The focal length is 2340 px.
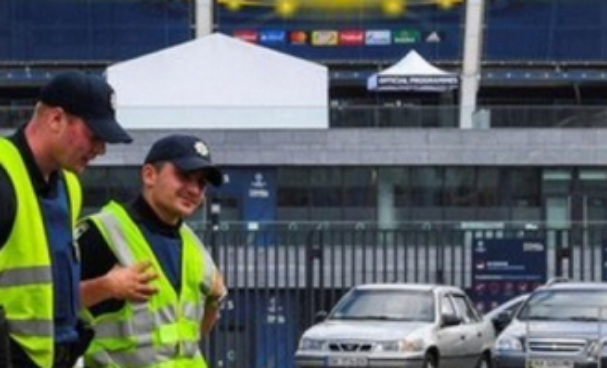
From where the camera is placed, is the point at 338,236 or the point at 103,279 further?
the point at 338,236

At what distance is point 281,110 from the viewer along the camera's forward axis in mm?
59191

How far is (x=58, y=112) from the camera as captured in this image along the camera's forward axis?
255 inches

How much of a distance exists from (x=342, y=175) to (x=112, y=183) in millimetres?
7004

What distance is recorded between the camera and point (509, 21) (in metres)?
77.7

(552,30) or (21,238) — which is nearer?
(21,238)

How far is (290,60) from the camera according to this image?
5714 cm

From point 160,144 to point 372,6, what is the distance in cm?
7019

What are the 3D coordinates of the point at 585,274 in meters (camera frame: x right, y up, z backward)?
(4.32, -1.38, -36.01)

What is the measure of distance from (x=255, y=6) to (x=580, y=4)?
1080 centimetres

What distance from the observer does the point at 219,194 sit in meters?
59.2

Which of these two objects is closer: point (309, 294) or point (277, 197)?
point (309, 294)

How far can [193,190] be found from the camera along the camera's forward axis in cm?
752

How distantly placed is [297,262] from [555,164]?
1228 inches

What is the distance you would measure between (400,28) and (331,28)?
233 centimetres

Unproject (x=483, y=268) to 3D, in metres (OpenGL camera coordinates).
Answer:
(2.70, -1.26, -35.19)

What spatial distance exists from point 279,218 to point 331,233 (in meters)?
29.6

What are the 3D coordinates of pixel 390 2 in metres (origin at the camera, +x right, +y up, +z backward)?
(2.90, 6.00, -77.70)

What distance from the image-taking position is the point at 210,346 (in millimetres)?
33047

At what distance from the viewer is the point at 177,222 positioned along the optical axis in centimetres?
759

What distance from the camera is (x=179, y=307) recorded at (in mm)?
7533

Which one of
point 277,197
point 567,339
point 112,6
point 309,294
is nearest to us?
point 567,339

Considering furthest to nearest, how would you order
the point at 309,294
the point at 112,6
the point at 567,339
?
the point at 112,6, the point at 309,294, the point at 567,339
